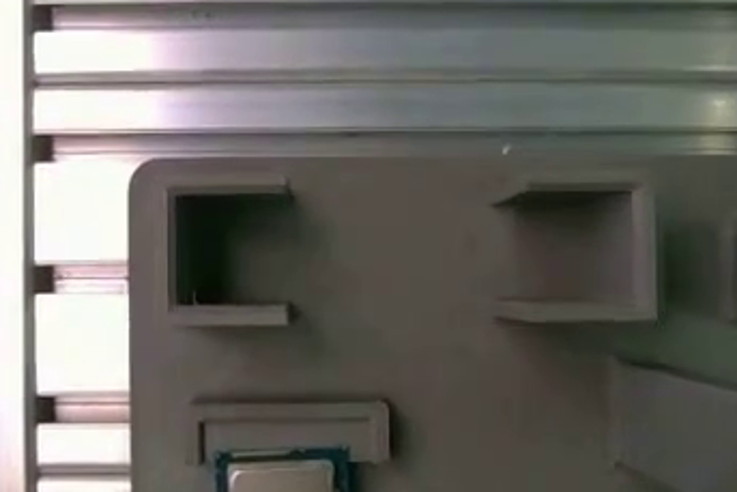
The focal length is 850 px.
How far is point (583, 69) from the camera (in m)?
0.261
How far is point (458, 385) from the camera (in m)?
0.253
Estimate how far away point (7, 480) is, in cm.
26.1
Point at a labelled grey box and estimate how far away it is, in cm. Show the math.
Position in the image: (226, 422)
Edges: (194, 432), (389, 429)
Size in the image = √((389 − 194)² + (432 − 429)²) = 195 px
Actual size ≈ 5.6 cm
Distance from the camera = focal length × actual size / size in the image = 850 × 5.6 / 195 = 24.4 cm
